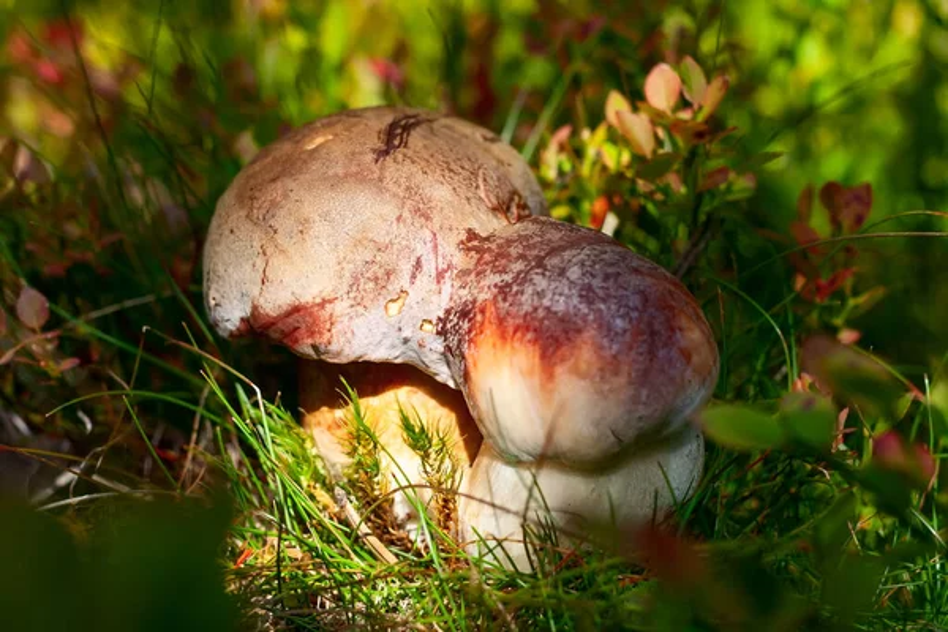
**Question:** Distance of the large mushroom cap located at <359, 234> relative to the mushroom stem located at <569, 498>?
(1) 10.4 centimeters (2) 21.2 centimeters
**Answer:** (1)

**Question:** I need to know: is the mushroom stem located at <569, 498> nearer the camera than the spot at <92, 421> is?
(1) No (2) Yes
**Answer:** (2)

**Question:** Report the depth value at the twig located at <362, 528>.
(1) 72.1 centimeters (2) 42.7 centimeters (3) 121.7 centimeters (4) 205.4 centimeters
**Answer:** (2)

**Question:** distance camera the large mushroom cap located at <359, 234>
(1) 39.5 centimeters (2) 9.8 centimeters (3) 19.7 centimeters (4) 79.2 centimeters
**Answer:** (1)

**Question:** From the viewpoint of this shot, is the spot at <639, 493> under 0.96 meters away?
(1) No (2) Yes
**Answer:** (2)

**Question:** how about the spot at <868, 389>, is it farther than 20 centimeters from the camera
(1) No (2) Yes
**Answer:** (2)

